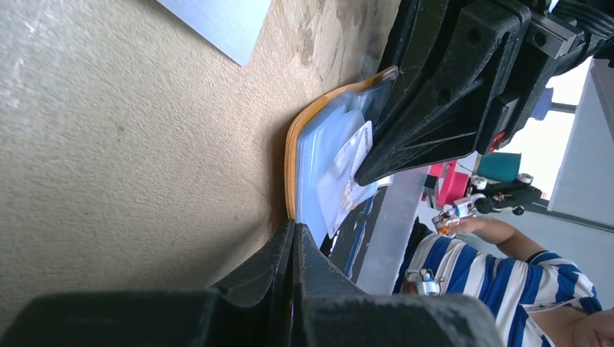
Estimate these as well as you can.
Q: Can you tell me whether the spot at (162, 179) or the card holder @ (324, 155) is closer to the camera? Answer in a sentence.
A: From the camera's viewpoint, the closer of the spot at (162, 179) and the card holder @ (324, 155) is the spot at (162, 179).
Q: Find the distance between the spot at (346, 133) and the camera. Answer in a sentence.
A: The spot at (346, 133) appears at a camera distance of 17.4 cm.
Q: How far is the spot at (598, 165) from me, looking through this camera? Answer in a sentence.
A: The depth of the spot at (598, 165) is 220.5 cm.
